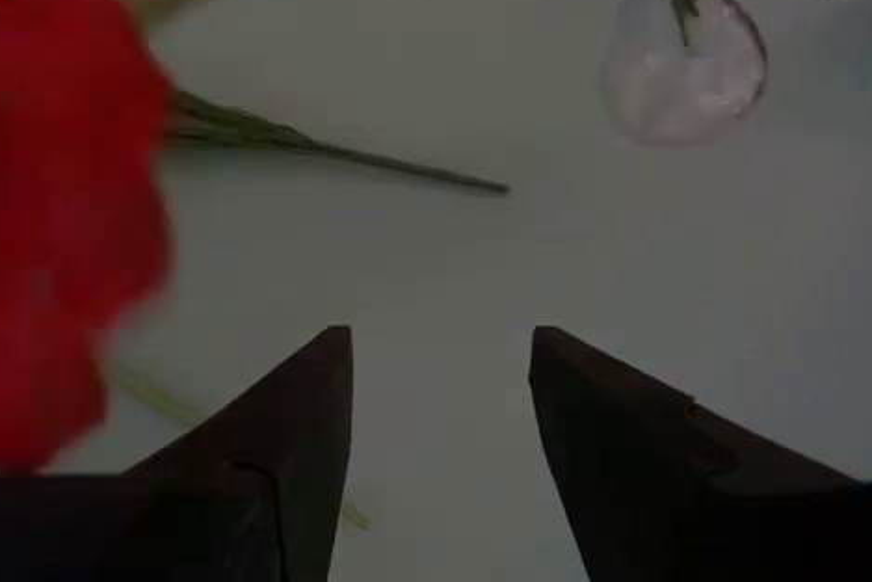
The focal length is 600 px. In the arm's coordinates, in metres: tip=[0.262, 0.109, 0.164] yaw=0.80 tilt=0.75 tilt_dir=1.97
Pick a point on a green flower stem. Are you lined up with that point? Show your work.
Green flower stem: pixel (129, 378)
Where the gripper would land if it went straight down: (286, 416)
Error right in the picture ~ -0.064 m
Error up in the picture ~ 0.014 m
Picture right, in the arm's axes = (cos(yaw), sin(yaw)) = (cos(0.80), sin(0.80)) = (0.697, 0.717)
Picture up, in the arm's axes = (-sin(yaw), cos(yaw)) = (-0.717, 0.697)
Move = error right * picture right + error up * picture up = -0.064 * (0.697, 0.717) + 0.014 * (-0.717, 0.697) = (-0.055, -0.036) m
Target = tip + move = (0.262, 0.109) + (-0.055, -0.036) = (0.207, 0.073) m
Distance to move = sqrt((-0.055)**2 + (-0.036)**2) = 0.066 m
Lined up (within 0.02 m)? 0.066 >= 0.02, so no
